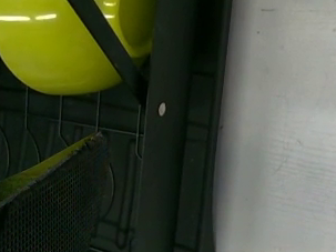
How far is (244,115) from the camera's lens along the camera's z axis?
32.4 centimetres

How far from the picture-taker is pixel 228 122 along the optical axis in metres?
0.332

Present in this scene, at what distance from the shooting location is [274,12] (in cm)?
29.9

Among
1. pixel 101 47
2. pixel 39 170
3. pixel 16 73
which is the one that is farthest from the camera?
pixel 16 73

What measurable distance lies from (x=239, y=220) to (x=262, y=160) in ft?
0.170

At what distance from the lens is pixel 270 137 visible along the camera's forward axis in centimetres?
31.5

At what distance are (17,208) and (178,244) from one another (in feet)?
0.753

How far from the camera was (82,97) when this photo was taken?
0.370 meters

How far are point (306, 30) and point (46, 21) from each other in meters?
0.169

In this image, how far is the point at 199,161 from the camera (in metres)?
0.300

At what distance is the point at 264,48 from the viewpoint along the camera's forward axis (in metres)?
0.307

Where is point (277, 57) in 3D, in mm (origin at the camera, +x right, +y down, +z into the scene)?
(78, -49, 303)

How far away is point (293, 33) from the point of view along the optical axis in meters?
0.294

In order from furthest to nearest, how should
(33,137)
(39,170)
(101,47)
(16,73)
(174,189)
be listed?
(33,137) > (174,189) > (16,73) > (101,47) > (39,170)

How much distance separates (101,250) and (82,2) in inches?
9.30

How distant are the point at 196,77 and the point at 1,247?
20.9 cm

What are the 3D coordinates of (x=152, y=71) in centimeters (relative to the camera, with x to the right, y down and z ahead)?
(-0.8, -3.0, 24.1)

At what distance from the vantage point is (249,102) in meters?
0.320

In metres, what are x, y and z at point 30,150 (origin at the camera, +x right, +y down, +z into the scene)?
(-0.118, 0.020, 0.409)

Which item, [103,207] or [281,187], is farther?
[103,207]

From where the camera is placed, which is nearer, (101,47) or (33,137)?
(101,47)

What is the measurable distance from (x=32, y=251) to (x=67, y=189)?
0.067 feet
